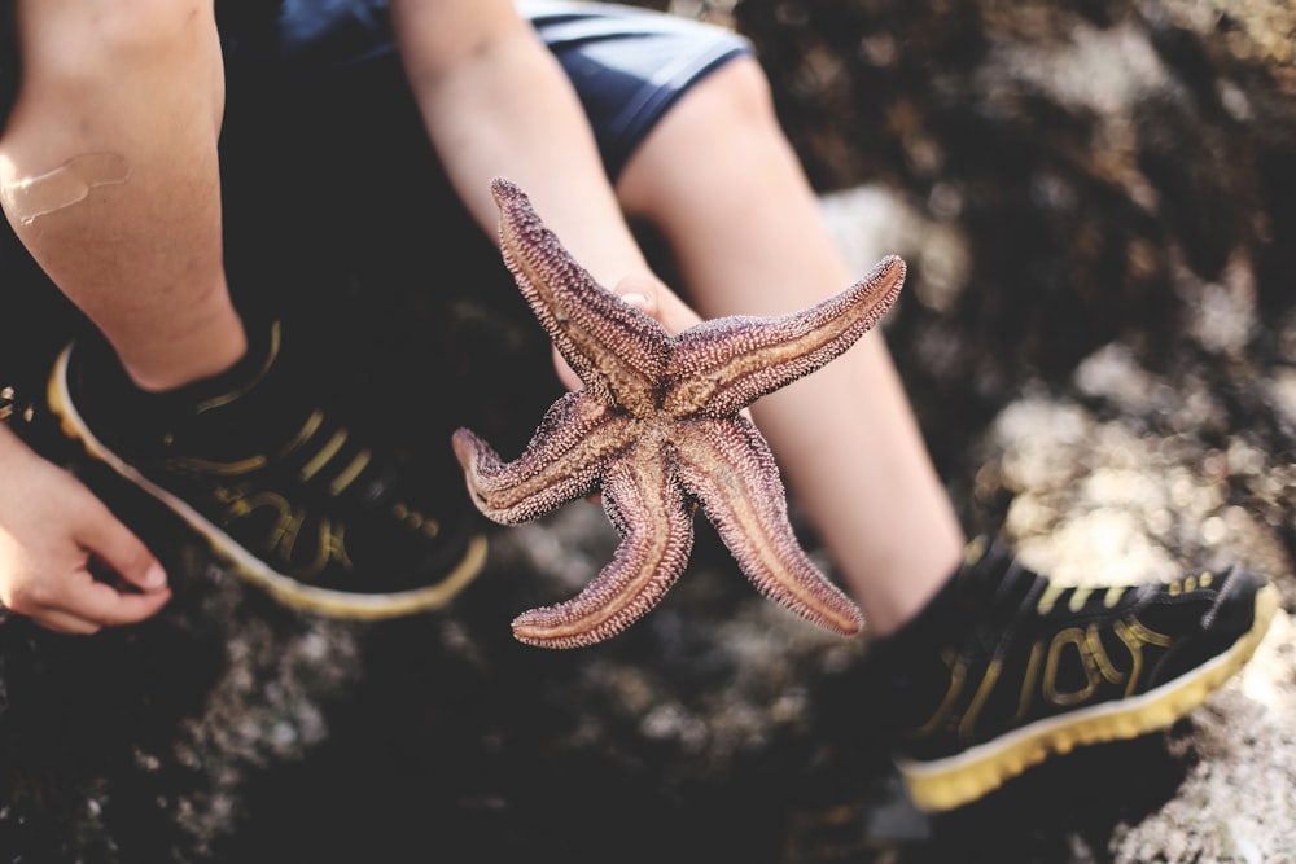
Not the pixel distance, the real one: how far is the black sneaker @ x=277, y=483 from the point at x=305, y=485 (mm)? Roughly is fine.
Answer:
11
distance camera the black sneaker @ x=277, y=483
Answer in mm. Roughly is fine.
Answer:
426
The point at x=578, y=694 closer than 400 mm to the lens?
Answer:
No
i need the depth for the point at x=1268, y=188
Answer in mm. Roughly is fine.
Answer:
607
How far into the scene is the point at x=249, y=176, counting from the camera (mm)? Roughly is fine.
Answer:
420
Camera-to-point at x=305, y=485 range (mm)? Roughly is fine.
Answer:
432
